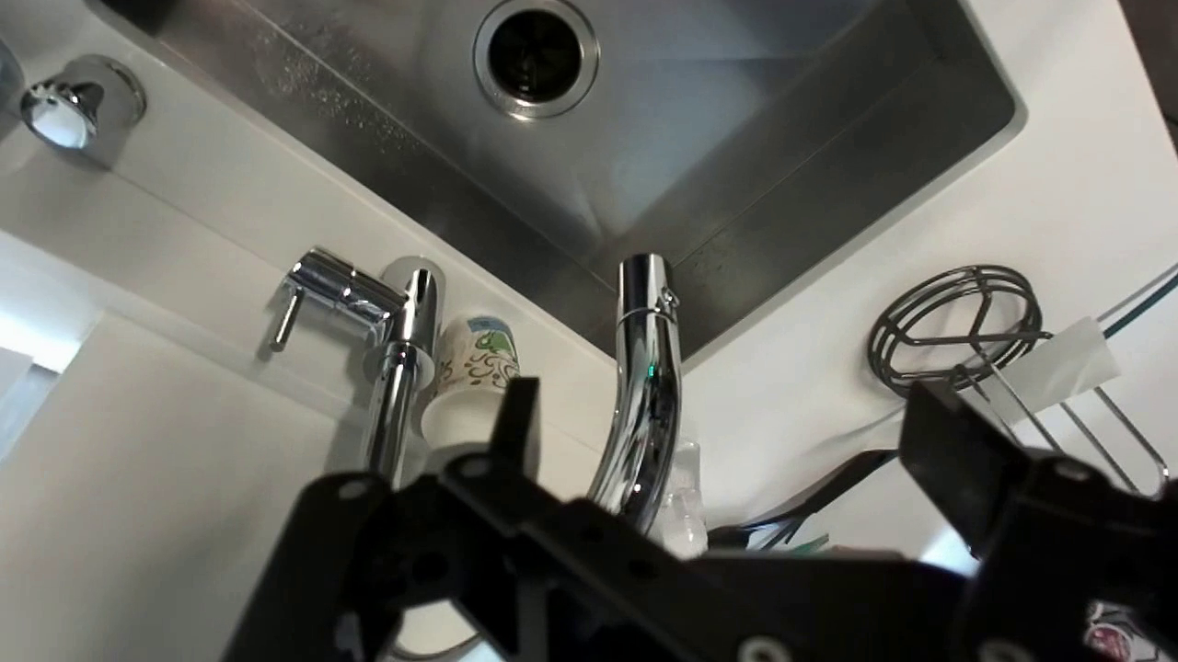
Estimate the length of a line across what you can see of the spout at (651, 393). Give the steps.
Physical span ~ 2.7 cm
Opposite edges: (617, 389), (680, 397)
Span in the image = sqrt((680 - 617)**2 + (397 - 389)**2) = 64 px
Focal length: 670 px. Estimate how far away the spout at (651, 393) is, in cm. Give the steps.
Distance from the camera = focal length * physical span / span in the image = 670 * 2.7 / 64 = 28.3 cm
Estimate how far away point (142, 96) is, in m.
0.46
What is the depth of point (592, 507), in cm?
9.7
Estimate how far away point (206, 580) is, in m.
0.40
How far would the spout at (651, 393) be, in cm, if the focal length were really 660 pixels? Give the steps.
Distance from the camera = focal length * physical span / span in the image = 660 * 2.7 / 64 = 27.8 cm
